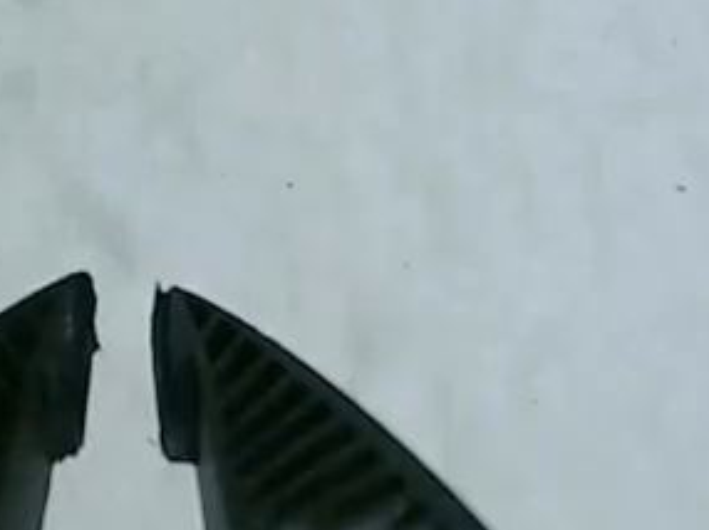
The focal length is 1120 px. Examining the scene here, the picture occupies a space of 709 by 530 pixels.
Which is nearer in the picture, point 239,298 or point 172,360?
point 172,360

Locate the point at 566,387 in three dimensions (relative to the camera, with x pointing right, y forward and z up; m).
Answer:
(0.036, 0.209, -0.021)

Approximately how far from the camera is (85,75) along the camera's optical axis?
0.175 metres

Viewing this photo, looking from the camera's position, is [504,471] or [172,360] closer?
[172,360]

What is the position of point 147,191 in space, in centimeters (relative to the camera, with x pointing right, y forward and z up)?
(-3.3, 17.6, 1.1)

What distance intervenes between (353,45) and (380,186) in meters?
0.026

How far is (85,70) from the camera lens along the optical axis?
0.175 m

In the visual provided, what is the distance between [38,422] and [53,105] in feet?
0.243

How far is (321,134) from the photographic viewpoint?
0.639 ft

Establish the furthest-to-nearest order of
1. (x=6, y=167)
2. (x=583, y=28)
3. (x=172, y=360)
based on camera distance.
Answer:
(x=583, y=28), (x=6, y=167), (x=172, y=360)

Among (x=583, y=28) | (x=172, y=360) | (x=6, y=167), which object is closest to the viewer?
(x=172, y=360)

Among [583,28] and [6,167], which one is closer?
[6,167]

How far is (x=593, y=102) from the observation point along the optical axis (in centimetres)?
22.7

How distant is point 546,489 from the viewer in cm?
20.2

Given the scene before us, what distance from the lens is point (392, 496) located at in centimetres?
10.2

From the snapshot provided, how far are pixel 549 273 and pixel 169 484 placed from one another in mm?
82

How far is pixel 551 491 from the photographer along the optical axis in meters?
0.203

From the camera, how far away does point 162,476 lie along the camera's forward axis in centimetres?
16.9

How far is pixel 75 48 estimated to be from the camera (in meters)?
0.175

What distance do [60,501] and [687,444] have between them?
0.384 feet

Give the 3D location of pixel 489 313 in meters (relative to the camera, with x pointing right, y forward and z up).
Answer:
(0.023, 0.204, -0.008)

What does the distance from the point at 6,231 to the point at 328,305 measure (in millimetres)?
55
